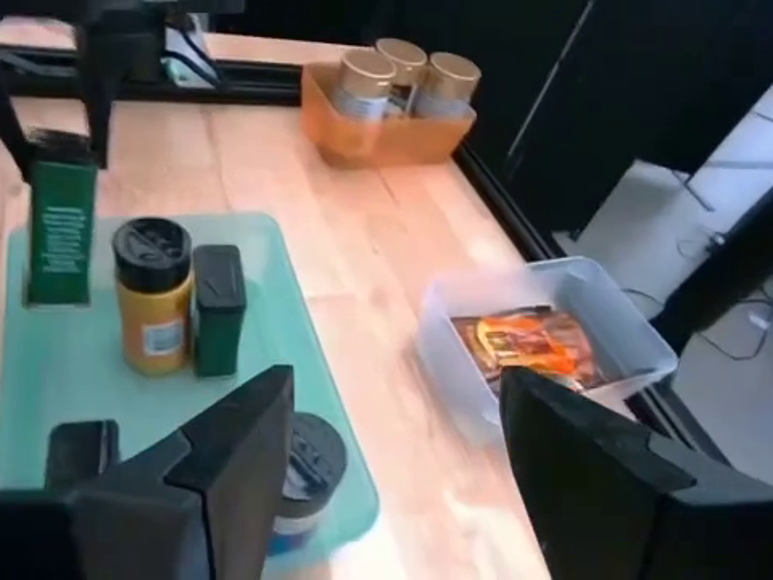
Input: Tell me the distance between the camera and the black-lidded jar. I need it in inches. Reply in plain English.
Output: The image puts the black-lidded jar at a depth of 9.4 inches.
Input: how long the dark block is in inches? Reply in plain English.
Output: The span of the dark block along its longest direction is 3.8 inches.
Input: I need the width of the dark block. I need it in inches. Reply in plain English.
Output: The width of the dark block is 1.2 inches.
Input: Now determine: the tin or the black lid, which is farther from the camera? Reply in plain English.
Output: Ranking the tin and the black lid by depth, the farther comes out as the black lid.
